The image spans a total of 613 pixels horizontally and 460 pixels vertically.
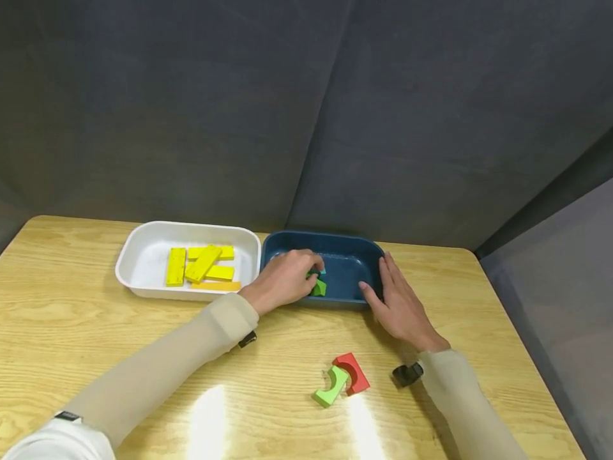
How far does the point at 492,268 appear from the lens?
0.774m

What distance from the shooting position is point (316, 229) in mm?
686

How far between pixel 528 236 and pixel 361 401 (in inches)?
19.79

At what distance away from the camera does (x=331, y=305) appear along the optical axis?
1.952 feet

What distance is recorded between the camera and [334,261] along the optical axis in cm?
64.6

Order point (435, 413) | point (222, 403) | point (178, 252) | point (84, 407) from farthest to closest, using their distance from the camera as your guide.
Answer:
point (178, 252) > point (435, 413) > point (222, 403) > point (84, 407)

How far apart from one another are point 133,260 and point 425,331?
52.2cm

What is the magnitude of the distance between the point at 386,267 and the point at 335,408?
26.8 centimetres

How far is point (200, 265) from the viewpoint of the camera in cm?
56.9

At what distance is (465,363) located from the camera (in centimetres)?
44.4

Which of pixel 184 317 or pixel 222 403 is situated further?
pixel 184 317

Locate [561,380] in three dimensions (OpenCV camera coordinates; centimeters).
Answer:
(44.8, 29.6, 59.7)

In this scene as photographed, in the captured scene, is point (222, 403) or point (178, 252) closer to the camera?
point (222, 403)

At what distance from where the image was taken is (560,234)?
0.615 m

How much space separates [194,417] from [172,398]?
4.4cm

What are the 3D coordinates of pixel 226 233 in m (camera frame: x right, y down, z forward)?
(-0.166, 0.008, 0.634)

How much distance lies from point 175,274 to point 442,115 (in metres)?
0.528

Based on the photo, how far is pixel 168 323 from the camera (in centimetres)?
51.5

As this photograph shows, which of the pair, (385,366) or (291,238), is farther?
(291,238)

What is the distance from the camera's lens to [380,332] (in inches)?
22.89

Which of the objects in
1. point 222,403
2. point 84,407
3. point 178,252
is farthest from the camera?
point 178,252

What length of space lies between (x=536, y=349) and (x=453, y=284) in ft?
0.635

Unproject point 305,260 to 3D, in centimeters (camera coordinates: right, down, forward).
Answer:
(-0.2, 5.2, 48.6)
